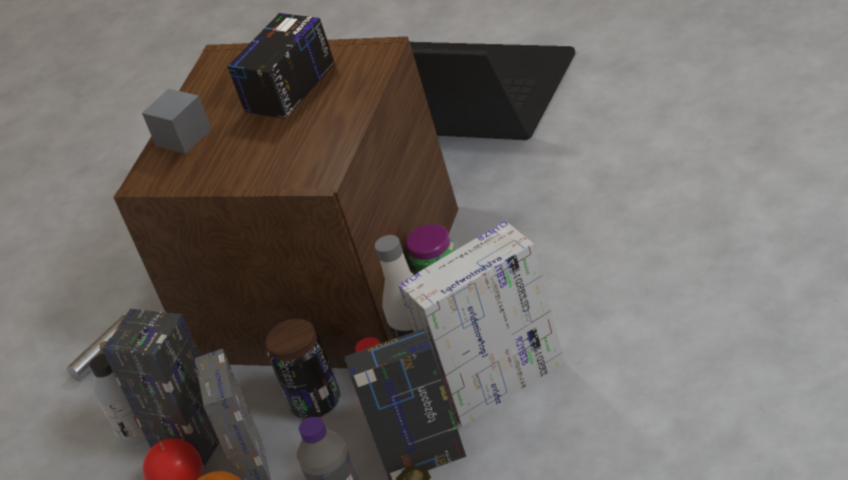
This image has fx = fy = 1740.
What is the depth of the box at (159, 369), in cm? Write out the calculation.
Actual size: about 22.0 cm
Edges: (130, 309), (206, 463)
Apparent size = sqrt((206 - 130)^2 + (463 - 309)^2) = 172 px
Distance = focal length * actual size / apparent size = 1740 * 22.0 / 172 = 222.6 cm
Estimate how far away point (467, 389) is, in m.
2.107
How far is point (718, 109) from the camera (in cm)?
249.4
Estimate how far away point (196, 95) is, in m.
2.199
